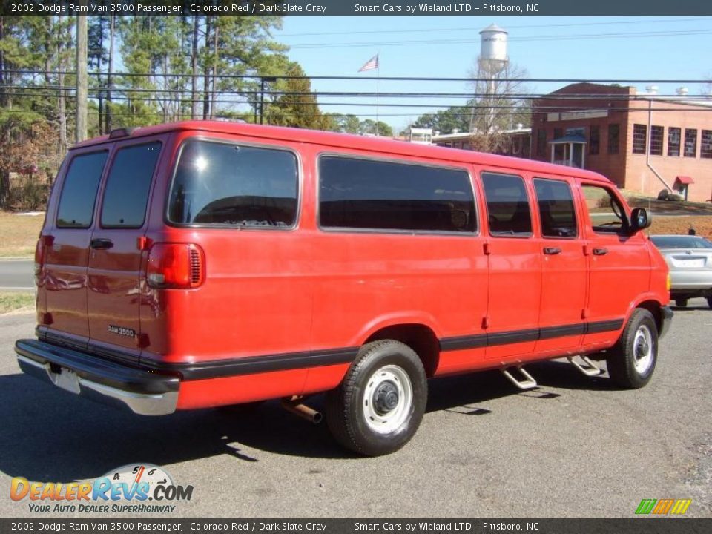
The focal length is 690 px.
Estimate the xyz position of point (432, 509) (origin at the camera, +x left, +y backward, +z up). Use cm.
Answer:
(-46, -412, -145)

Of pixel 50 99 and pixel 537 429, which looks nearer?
pixel 537 429

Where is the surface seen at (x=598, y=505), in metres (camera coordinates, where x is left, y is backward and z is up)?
(-1.50, -4.24, -1.47)

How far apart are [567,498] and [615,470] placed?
0.72 m

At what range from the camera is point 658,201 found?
44.5 metres

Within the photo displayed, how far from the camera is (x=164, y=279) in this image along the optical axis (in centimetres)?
394

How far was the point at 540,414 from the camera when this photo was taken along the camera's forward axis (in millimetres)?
6258

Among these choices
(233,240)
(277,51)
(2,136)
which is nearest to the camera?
(233,240)

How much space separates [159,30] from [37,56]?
772 centimetres

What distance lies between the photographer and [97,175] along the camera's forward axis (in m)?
4.88

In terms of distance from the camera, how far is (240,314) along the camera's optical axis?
4156 millimetres

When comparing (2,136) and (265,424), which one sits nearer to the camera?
(265,424)

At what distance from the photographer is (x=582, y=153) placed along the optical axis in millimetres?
51781

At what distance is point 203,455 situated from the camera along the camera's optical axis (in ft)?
16.5

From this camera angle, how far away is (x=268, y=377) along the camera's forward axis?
4.32 metres

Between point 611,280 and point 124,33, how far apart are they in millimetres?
41394

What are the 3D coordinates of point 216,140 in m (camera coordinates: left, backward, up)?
(0.86, -4.22, 0.78)

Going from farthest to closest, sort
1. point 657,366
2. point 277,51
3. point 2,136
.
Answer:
1. point 2,136
2. point 277,51
3. point 657,366

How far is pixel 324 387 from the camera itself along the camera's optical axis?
15.2 ft

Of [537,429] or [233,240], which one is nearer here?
[233,240]

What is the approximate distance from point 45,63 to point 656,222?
36.8 meters

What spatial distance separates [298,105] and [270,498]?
37559mm

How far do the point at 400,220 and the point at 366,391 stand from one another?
128 centimetres
